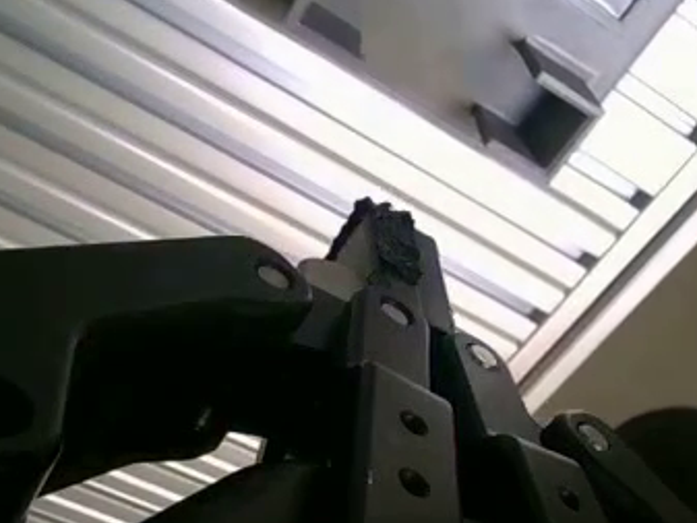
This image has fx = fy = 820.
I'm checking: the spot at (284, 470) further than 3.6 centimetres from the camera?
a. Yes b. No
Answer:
a.
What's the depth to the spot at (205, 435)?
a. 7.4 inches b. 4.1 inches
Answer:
b.
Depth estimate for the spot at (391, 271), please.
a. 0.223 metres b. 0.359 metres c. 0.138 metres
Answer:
c.
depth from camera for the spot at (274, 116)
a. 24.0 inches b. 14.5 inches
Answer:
b.
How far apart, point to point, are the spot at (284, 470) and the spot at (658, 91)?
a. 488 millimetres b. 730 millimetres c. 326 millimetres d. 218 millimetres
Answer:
c.
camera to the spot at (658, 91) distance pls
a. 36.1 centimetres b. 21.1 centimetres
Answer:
a.
